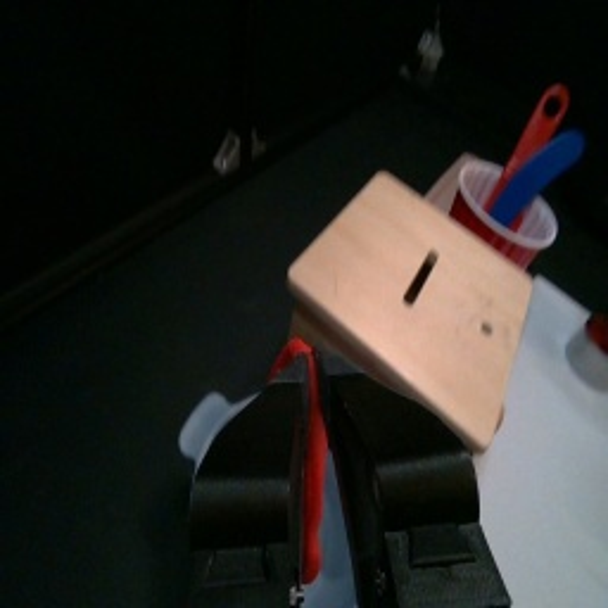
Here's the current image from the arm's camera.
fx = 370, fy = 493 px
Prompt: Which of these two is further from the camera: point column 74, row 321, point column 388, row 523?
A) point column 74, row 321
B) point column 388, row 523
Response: A

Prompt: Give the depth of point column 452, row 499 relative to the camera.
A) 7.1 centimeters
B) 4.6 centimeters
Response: A

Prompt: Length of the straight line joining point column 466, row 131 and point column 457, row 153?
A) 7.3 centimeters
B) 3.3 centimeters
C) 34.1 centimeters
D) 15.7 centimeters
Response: A

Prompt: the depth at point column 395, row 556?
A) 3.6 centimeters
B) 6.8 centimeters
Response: B

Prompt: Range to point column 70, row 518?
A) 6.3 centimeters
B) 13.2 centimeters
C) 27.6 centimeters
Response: C

